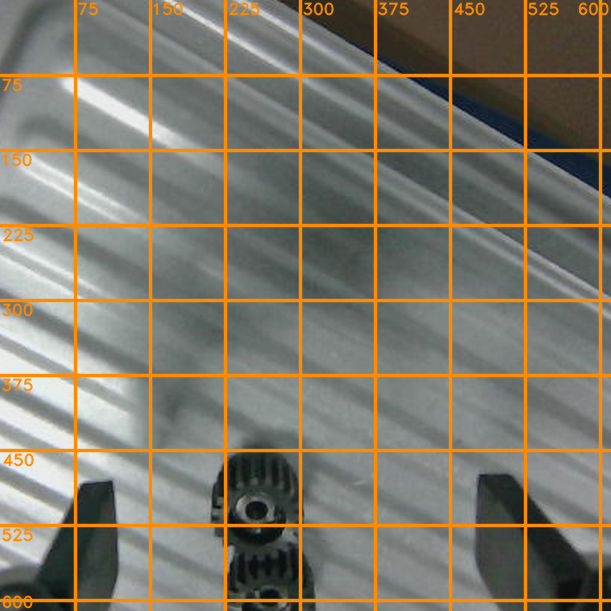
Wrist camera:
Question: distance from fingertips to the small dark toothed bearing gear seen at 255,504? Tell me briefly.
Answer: I estimate 9 millimetres.

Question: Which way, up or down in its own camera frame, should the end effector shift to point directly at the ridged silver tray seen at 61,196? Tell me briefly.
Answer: Up from the camera's view.

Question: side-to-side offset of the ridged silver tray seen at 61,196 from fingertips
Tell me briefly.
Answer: Something like 52 millimetres to the left.

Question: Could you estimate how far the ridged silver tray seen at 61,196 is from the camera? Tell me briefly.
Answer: Close to 154 millimetres.

